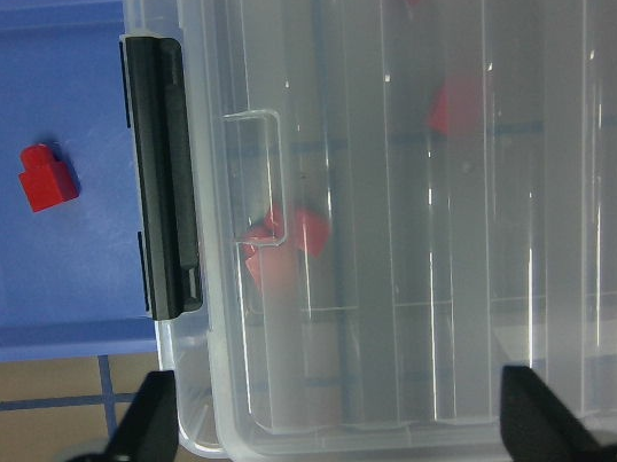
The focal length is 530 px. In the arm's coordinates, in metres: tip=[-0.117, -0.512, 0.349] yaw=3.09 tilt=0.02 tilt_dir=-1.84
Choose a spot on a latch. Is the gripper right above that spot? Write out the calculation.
Latch: pixel (159, 175)
Spot straight below the gripper: (308, 216)
Offset right in the picture: about -0.094 m
Offset up in the picture: about 0.052 m
Picture right, in the arm's axes = (cos(yaw), sin(yaw)) = (cos(3.09), sin(3.09)) = (-0.999, 0.052)
Picture up, in the arm's axes = (-sin(yaw), cos(yaw)) = (-0.052, -0.999)
Move = offset right * picture right + offset up * picture up = -0.094 * (-0.999, 0.052) + 0.052 * (-0.052, -0.999) = (0.091, -0.057) m
New position = tip + move = (-0.117, -0.512) + (0.091, -0.057) = (-0.026, -0.569) m
Distance to move = sqrt(0.091^2 + (-0.057)^2) = 0.107 m
Lined up (within 0.02 m)? 0.107 >= 0.02, so no
